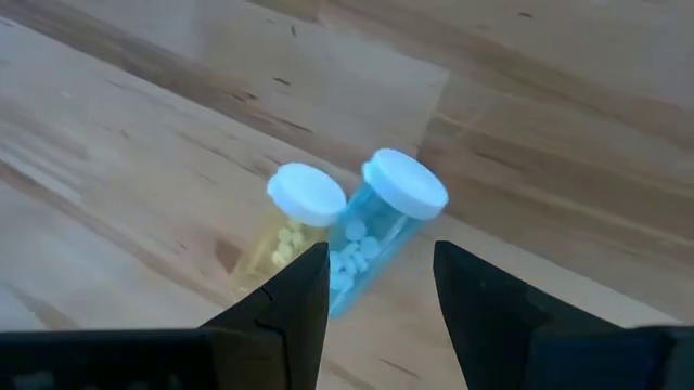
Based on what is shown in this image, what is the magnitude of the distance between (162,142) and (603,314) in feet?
0.607

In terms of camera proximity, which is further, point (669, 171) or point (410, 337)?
point (410, 337)

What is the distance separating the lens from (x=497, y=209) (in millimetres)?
114

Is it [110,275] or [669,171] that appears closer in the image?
[669,171]

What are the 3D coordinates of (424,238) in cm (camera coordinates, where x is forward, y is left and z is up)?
(12.6, -2.5, -1.6)

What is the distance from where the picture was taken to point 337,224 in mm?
128

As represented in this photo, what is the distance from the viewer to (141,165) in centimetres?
16.9

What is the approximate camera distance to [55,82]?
0.576 ft

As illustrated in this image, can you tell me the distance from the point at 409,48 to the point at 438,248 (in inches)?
2.46

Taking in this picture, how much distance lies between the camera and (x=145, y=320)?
204 mm

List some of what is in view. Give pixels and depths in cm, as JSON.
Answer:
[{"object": "yellow bottle", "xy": [284, 234], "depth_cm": 14.7}, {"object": "teal-blue bottle", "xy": [373, 234], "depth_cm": 12.4}]

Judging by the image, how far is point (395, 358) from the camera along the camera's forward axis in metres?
0.145

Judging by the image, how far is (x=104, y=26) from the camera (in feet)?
0.503

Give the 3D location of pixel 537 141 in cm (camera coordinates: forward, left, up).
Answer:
(10.4, -5.4, 1.6)

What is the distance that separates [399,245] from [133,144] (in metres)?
0.135

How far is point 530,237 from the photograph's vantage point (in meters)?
0.112

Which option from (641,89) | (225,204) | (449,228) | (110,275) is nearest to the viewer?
(641,89)

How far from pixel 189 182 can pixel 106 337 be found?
0.136m
